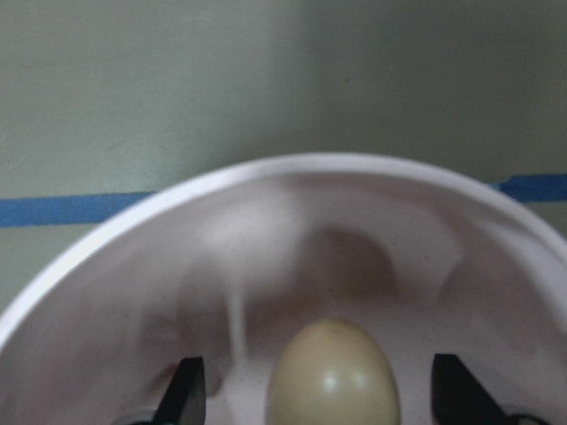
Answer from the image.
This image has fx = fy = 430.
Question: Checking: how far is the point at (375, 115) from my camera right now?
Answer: 14.8 cm

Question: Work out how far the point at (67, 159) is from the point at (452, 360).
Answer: 14.0 cm

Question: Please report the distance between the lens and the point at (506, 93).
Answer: 14.9 cm

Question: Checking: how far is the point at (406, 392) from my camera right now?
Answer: 13.9 cm

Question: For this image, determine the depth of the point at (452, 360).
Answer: 12.9 cm

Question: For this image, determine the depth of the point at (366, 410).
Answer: 13.4 cm

